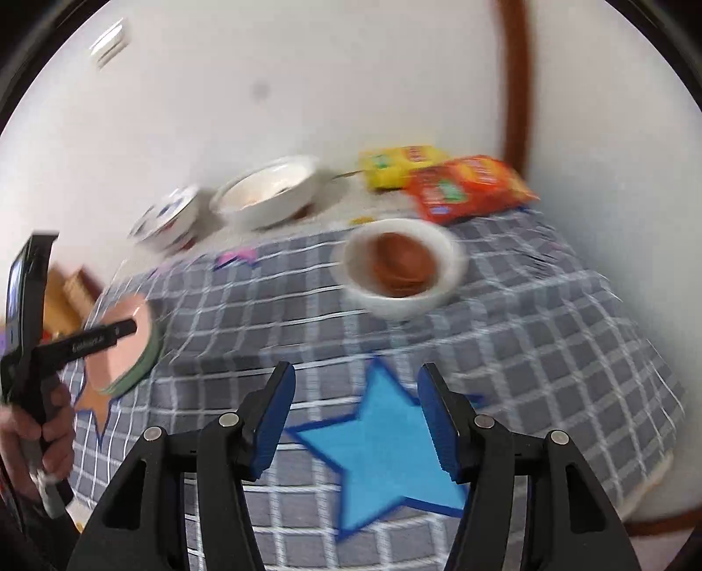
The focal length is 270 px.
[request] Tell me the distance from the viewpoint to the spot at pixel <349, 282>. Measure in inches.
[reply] 10 in
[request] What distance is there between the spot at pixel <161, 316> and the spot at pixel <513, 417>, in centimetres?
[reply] 46 cm
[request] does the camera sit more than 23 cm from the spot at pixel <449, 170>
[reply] yes
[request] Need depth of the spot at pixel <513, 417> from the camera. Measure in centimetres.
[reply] 19 cm
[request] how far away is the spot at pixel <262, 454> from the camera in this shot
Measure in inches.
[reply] 3 in
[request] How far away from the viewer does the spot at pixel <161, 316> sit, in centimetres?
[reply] 33 cm
